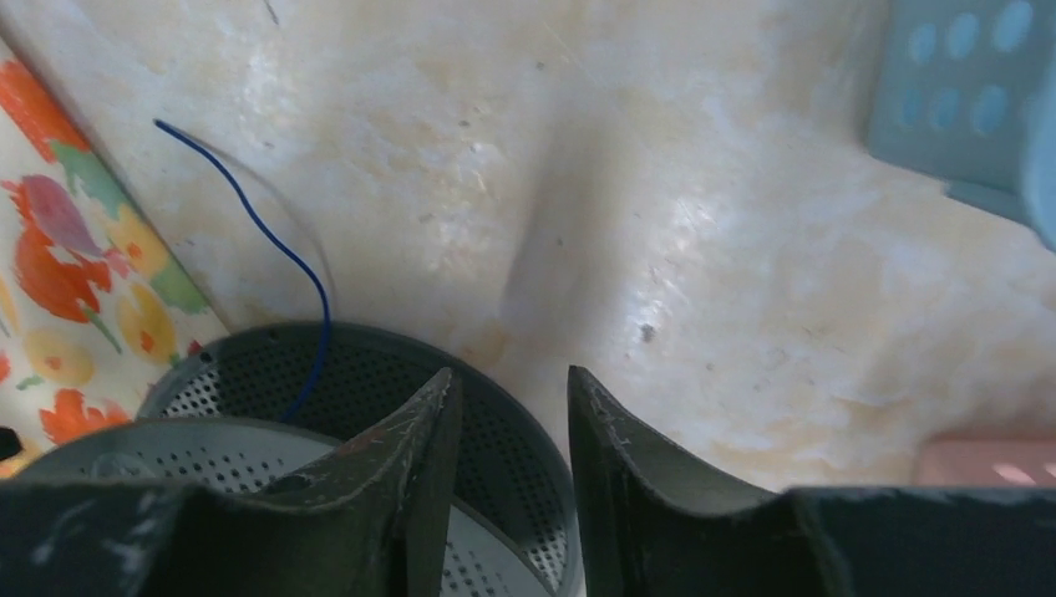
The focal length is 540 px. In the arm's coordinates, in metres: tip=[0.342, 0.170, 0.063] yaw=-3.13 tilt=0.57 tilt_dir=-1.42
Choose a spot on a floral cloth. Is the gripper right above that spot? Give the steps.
Floral cloth: pixel (107, 316)
Going straight down, the gripper lands at: (526, 323)
Gap right in the image ≈ -0.159 m
Gap up in the image ≈ -0.004 m
Image right, in the arm's axes = (cos(yaw), sin(yaw)) = (cos(-3.13), sin(-3.13)) = (-1.000, -0.012)
Image up, in the arm's axes = (-sin(yaw), cos(yaw)) = (0.012, -1.000)
Move = gap right * image right + gap up * image up = -0.159 * (-1.000, -0.012) + (-0.004) * (0.012, -1.000) = (0.159, 0.006) m
Goal = tip + move = (0.342, 0.170) + (0.159, 0.006) = (0.501, 0.176) m
Length of the move = sqrt(0.159^2 + 0.006^2) = 0.159 m
Lined up (within 0.02 m)? 0.159 >= 0.02, so no
